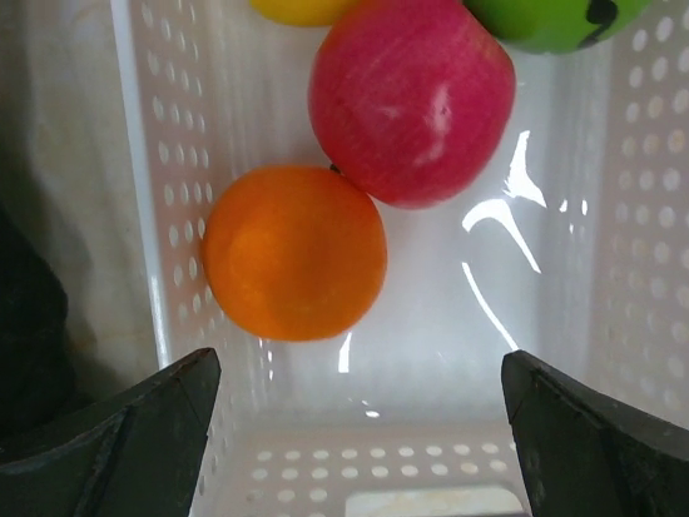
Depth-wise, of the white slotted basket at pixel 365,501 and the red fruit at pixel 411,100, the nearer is the red fruit.
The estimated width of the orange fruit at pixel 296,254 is 75 millimeters.
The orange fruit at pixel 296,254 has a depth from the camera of 179 millimeters.
